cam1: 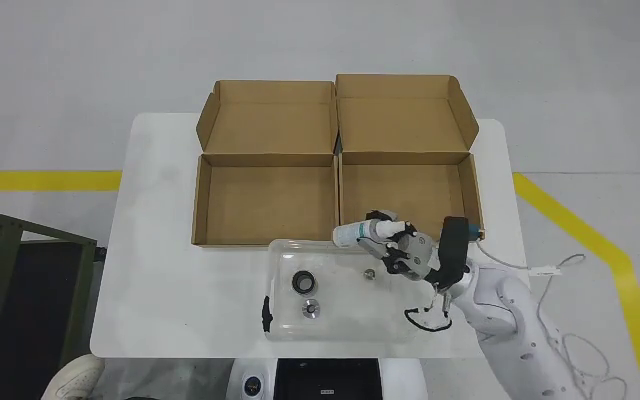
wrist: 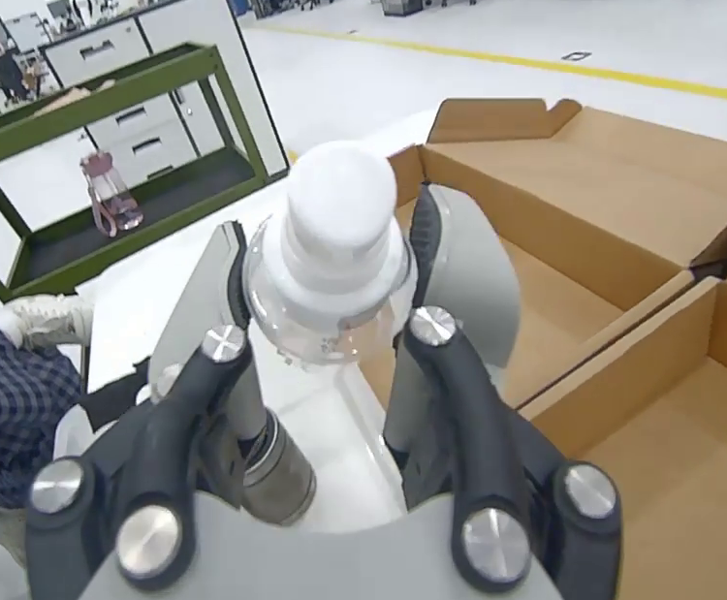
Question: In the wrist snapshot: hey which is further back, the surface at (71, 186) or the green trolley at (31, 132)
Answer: the surface at (71, 186)

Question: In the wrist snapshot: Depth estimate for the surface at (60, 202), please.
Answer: around 2.65 meters

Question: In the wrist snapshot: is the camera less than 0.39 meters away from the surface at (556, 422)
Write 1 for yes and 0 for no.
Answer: 1

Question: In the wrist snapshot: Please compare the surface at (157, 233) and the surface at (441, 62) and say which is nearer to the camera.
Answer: the surface at (157, 233)

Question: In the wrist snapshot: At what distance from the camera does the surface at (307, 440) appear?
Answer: around 0.38 meters

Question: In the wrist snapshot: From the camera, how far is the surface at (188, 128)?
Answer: around 1.82 meters

